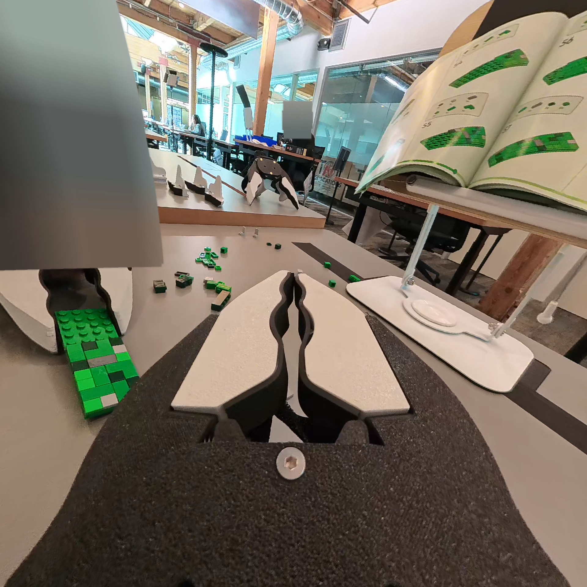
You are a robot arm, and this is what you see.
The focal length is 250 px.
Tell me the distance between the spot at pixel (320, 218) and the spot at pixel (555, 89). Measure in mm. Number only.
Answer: 470
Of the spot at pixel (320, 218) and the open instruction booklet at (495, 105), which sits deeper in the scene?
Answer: spot at pixel (320, 218)
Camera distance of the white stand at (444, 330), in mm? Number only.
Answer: 319
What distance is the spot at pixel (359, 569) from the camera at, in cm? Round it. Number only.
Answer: 4
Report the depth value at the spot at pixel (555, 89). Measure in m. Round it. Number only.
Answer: 0.23
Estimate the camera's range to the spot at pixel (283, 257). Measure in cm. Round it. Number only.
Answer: 44
